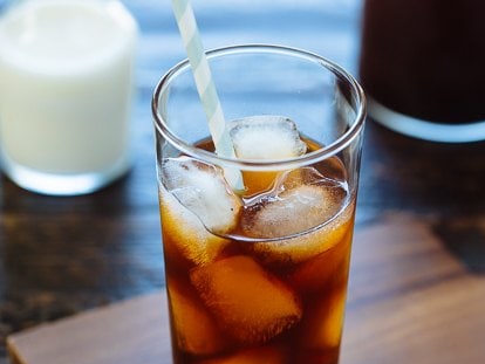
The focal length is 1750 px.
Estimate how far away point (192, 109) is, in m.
0.65
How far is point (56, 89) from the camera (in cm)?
82.2
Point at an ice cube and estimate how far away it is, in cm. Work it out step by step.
Position in the image: (246, 299)
Opposite edges: (195, 268), (291, 325)
Span in the image = √((291 - 195)² + (325 - 268)²) = 112 px
Real span ≈ 4.0 cm
Distance = focal length · real span / span in the image = 1750 · 4.0 / 112 = 62.5 cm
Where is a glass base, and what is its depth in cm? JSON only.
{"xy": [450, 129], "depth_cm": 89.6}
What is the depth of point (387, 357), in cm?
73.4
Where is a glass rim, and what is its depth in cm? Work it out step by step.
Position in the image: (261, 163)
Opposite edges: (151, 109), (364, 111)
Span in the image = √((364 - 151)² + (111 - 109)²) = 213 px
Real span ≈ 7.3 cm
Distance = focal length · real span / span in the image = 1750 · 7.3 / 213 = 60.0 cm
